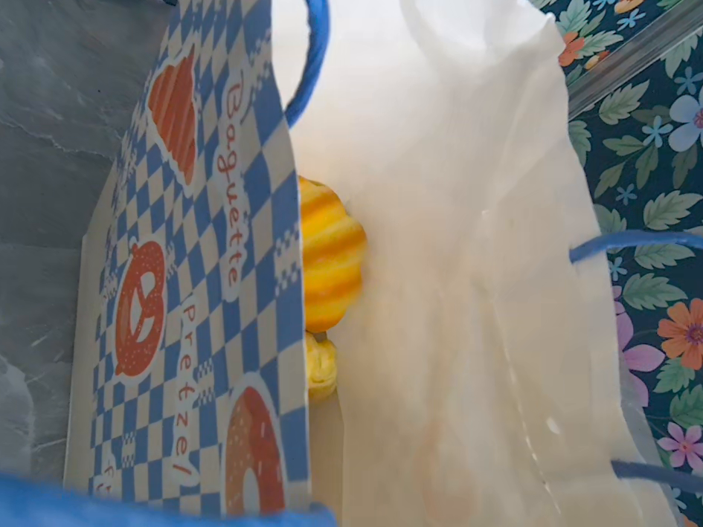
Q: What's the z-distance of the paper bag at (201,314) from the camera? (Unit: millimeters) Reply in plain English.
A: Looking through the camera, the paper bag at (201,314) is about 122 mm away.
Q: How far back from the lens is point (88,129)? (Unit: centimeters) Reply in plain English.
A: Point (88,129) appears at a camera distance of 38.4 cm.
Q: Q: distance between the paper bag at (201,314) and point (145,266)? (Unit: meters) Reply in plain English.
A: Measured in 3D, the distance from the paper bag at (201,314) to point (145,266) is 0.055 m.
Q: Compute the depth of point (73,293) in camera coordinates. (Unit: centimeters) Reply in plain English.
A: Point (73,293) is at a depth of 32.8 cm.
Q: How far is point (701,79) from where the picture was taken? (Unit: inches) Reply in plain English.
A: Point (701,79) sits 28.0 in from the camera.
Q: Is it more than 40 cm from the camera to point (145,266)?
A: No.
